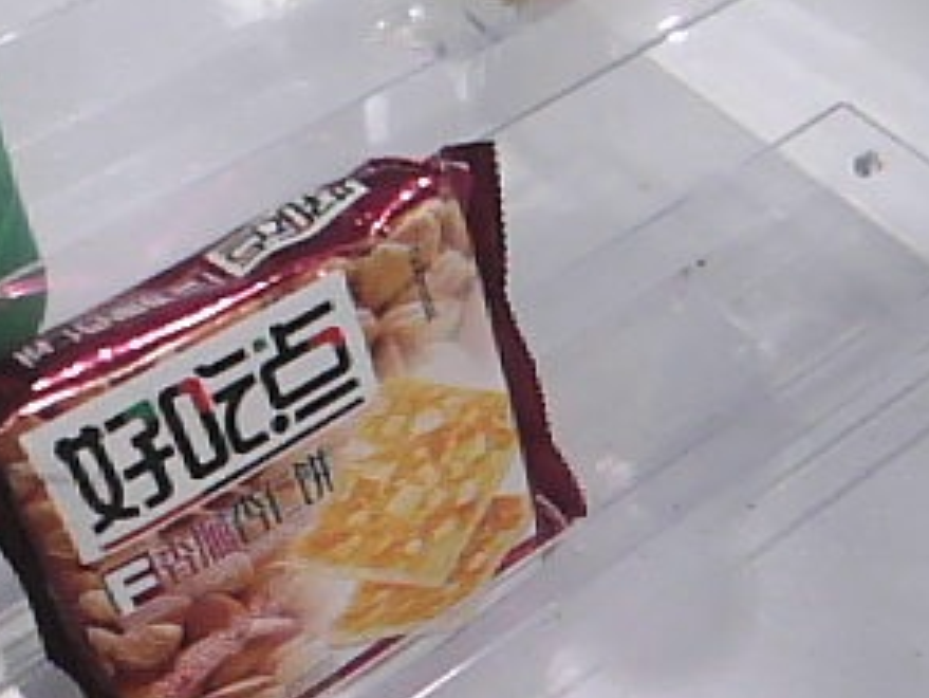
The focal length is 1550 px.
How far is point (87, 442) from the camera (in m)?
0.324
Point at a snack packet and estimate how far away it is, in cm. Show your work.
Location: (255, 471)
Edges: (36, 604), (516, 331)
Span in the image = sqrt((516 - 36)^2 + (604 - 331)^2) = 552 px
Physical span ≈ 13.4 cm
Distance from the camera = focal length * physical span / span in the image = 1550 * 13.4 / 552 = 37.6 cm
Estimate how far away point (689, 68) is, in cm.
57.7
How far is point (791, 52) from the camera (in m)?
0.580
